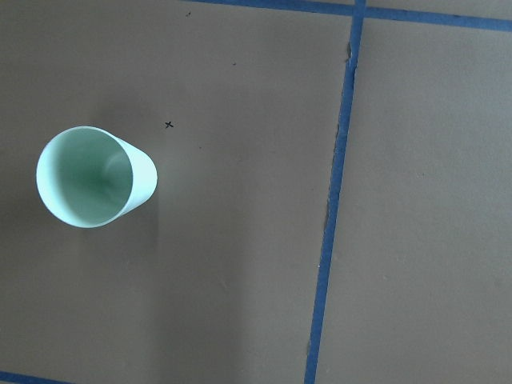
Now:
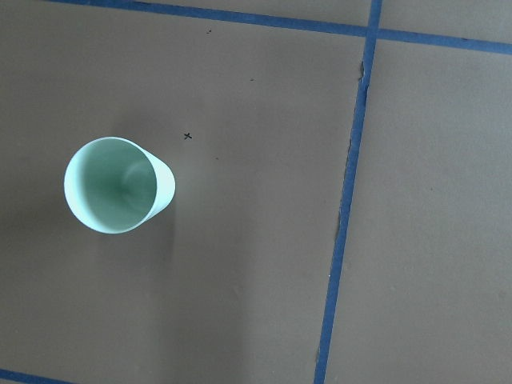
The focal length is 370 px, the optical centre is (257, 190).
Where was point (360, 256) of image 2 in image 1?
[350, 245]
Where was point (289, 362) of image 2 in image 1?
[279, 355]
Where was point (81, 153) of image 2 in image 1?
[53, 143]
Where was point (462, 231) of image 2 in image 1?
[456, 217]
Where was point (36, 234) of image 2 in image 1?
[16, 230]
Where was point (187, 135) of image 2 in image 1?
[168, 124]
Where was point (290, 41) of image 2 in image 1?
[273, 22]
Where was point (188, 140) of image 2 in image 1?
[169, 129]
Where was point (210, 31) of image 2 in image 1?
[189, 14]
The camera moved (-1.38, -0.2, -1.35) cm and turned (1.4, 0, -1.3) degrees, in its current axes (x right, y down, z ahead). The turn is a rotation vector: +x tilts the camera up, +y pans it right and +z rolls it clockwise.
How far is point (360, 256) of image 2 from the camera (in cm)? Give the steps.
Same point in image 1: (350, 245)
Lens distortion: small
Without the rotation = (350, 245) rotated by (-1.4, 0, 1.3) degrees = (349, 256)
Disparity in x = 349 - 360 = -11 px
Pixels from centre = 349 - 257 = 92 px
Depth = (focal length * move right - pixels from centre * move ahead) / disparity = (370 * (-1.38) - 92 * (-1.35)) / (-11) = (-510.6 - (-124.2)) / (-11) = -386.4 / (-11) = 35.1 cm
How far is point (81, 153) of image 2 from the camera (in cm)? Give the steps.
Same point in image 1: (53, 143)
Lens distortion: small
Without the rotation = (53, 143) rotated by (-1.4, 0, 1.3) degrees = (55, 148)
Disparity in x = 55 - 81 = -26 px
Pixels from centre = 55 - 257 = -202 px
Depth = (focal length * move right - pixels from centre * move ahead) / disparity = (370 * (-1.38) - (-202) * (-1.35)) / (-26) = (-510.6 - 272.7) / (-26) = -783.3 / (-26) = 30.1 cm
